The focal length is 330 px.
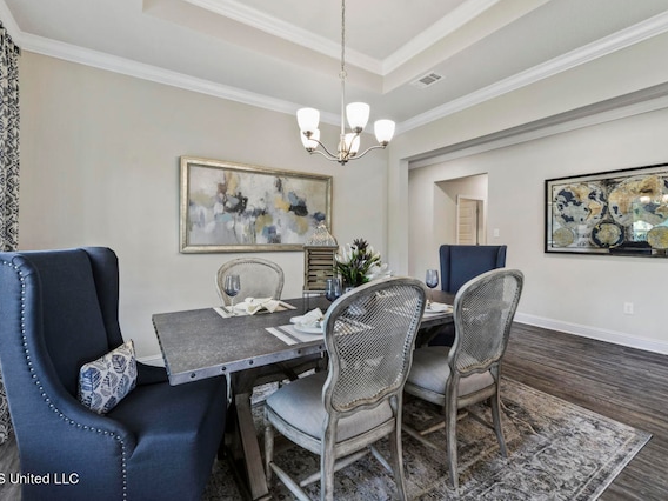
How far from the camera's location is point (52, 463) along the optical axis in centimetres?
120

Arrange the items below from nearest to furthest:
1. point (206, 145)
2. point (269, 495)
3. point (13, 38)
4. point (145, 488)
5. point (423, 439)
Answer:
point (145, 488)
point (269, 495)
point (423, 439)
point (13, 38)
point (206, 145)

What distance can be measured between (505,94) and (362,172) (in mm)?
1835

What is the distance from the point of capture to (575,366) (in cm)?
305

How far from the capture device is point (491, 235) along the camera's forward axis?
199 inches

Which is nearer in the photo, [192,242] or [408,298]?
[408,298]

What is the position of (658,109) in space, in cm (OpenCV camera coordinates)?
(338, -146, 331)

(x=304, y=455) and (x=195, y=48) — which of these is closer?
(x=304, y=455)

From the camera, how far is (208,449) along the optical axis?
139 cm

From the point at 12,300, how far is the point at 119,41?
2.48 m

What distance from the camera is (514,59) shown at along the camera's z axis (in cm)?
277

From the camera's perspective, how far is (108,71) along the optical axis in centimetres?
296

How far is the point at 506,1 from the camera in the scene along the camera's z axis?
7.60 ft

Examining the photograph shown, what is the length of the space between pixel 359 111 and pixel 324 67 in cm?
129

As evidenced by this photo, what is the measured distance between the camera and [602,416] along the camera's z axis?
216 cm

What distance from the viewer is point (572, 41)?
2.51 meters

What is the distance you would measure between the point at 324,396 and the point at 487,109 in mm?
3400

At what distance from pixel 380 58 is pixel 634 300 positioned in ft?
12.4

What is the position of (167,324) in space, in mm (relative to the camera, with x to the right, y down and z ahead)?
(-841, 373, 1737)

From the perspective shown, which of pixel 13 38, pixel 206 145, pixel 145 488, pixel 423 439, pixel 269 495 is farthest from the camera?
pixel 206 145

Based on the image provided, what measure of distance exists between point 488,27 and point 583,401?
2873mm

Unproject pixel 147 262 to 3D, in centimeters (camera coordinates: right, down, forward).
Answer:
(-169, 11, 312)

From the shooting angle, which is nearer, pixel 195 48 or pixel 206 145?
pixel 195 48
